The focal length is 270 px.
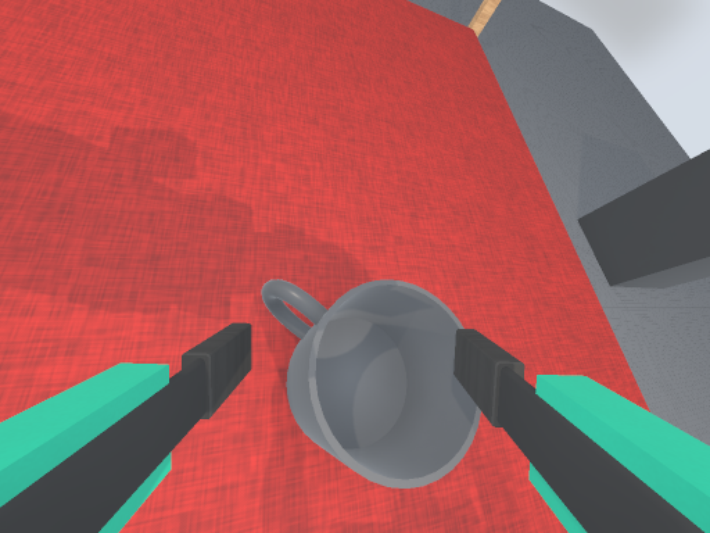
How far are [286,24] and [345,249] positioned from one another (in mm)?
318

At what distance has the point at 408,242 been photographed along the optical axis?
26.5cm

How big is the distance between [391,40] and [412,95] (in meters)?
0.12

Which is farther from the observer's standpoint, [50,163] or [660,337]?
[660,337]

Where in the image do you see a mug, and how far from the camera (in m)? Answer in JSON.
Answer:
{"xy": [377, 379], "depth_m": 0.197}

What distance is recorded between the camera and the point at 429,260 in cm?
26.5

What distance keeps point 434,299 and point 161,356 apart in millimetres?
165

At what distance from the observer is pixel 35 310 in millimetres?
152

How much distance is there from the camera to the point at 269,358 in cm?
18.2

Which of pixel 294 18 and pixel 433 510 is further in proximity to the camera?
pixel 294 18

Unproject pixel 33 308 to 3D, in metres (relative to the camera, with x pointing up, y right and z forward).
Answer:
(-0.024, -0.179, 0.152)

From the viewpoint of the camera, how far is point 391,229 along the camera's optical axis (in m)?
0.27

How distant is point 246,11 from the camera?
326 millimetres

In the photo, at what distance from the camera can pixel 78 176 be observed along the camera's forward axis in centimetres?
18.8

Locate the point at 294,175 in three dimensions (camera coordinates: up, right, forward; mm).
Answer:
(84, -56, 251)

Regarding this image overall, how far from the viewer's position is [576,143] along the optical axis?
2.18 m

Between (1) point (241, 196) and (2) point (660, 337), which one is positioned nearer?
(1) point (241, 196)

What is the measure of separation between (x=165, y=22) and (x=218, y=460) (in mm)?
391
